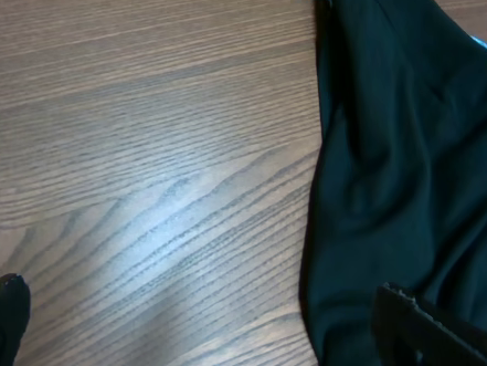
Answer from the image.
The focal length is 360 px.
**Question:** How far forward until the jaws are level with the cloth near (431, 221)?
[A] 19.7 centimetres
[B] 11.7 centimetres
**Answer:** [A] 19.7 centimetres

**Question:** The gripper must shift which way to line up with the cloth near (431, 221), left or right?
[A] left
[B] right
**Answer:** [B] right

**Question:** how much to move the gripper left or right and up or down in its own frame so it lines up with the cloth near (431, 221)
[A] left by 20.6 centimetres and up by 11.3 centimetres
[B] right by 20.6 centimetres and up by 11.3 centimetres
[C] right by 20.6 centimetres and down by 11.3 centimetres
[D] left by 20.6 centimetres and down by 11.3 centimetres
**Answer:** [C] right by 20.6 centimetres and down by 11.3 centimetres

